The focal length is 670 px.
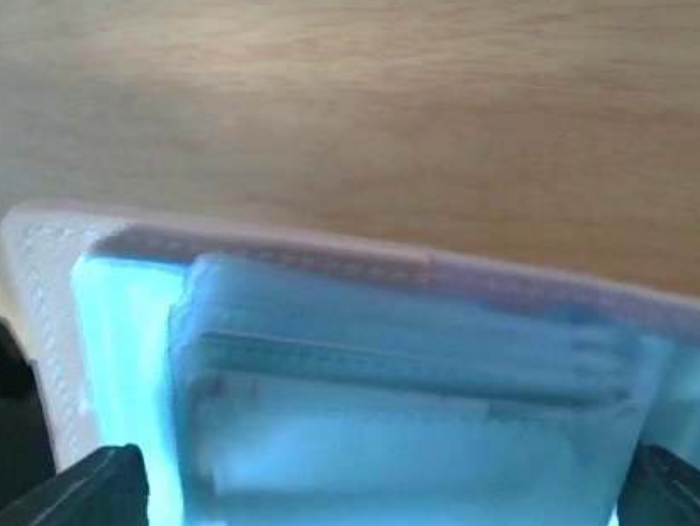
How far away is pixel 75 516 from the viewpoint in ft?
0.244

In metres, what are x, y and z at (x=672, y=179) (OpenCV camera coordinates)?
(0.070, -0.018, 0.141)

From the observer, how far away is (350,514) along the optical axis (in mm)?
102

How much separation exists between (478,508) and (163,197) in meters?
0.176

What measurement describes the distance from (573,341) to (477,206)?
0.087 meters

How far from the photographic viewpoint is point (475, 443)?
0.090m

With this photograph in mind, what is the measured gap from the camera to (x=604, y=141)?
0.147 metres

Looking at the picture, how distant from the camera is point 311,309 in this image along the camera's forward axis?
90 mm

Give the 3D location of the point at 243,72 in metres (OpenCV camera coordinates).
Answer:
(-0.033, -0.059, 0.205)

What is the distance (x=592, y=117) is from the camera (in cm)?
14.8

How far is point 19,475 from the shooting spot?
141 mm

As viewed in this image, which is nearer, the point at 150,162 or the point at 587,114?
the point at 587,114

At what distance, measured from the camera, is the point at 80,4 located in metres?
0.243

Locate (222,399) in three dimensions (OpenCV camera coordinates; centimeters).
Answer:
(-1.8, 1.9, 9.6)

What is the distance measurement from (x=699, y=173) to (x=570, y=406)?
0.077 m

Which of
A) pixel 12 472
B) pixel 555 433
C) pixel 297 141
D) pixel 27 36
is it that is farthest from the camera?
pixel 27 36

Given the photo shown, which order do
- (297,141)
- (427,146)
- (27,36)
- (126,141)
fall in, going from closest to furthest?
(427,146) < (297,141) < (126,141) < (27,36)

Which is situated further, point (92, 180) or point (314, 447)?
point (92, 180)

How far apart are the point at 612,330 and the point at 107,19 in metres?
0.215

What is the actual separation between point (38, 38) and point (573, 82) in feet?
0.697

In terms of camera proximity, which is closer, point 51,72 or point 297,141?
point 297,141

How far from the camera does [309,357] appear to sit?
0.091 m
